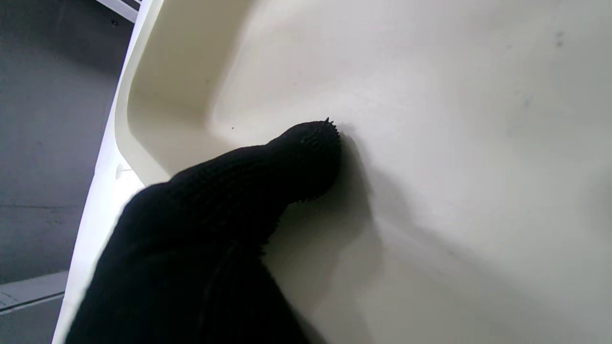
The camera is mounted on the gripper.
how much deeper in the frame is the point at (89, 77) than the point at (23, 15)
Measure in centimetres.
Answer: 41 centimeters
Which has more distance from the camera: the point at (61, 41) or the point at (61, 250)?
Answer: the point at (61, 250)
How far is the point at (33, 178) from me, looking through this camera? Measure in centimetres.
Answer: 188 centimeters
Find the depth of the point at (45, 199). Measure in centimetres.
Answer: 199 centimeters
